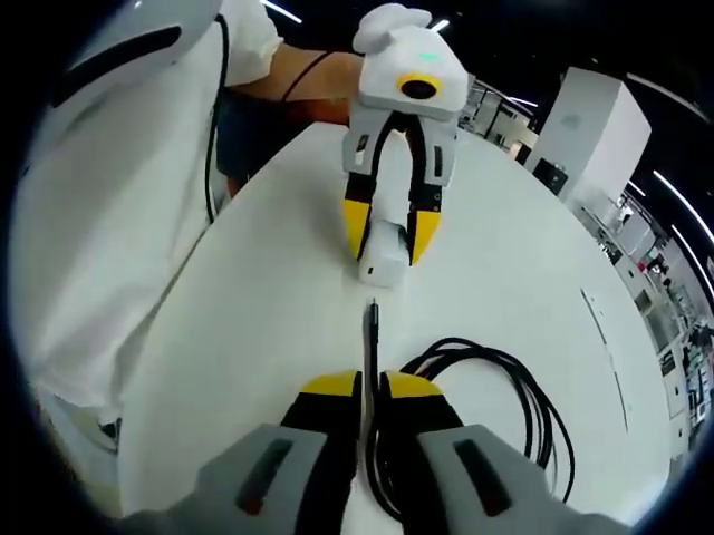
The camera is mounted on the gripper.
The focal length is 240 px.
does the spot at pixel (354, 280) exceed 13cm in distance from the camera
(Y/N)
Y.
Can you estimate how far the spot at pixel (420, 229) is from the spot at pixel (385, 351)? Measure in cm. No need to be exact. Number only.
10
What distance separates the spot at pixel (358, 227) from the camera? Measure in cm. No need to be exact. Number only.
19
